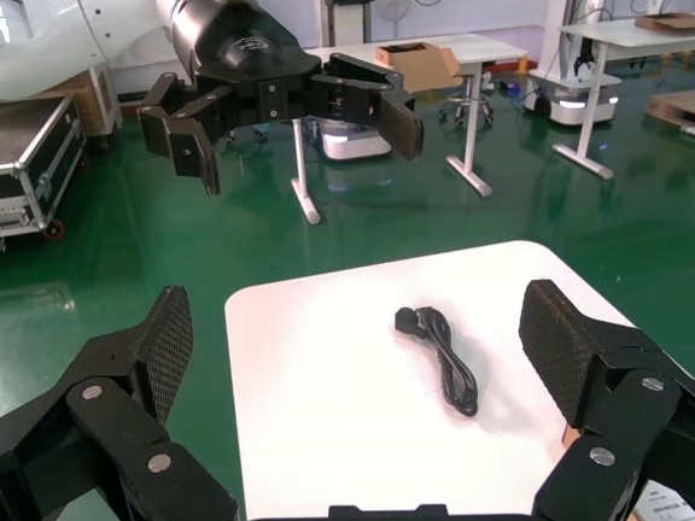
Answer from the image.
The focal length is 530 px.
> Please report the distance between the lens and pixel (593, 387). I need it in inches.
4.6 inches
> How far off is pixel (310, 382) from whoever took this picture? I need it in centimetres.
71.5 centimetres
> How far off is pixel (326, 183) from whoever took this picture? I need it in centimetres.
311.1 centimetres
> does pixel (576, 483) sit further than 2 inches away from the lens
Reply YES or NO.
YES
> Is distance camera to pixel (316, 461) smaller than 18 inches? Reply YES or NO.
NO
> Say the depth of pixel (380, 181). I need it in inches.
122.5 inches
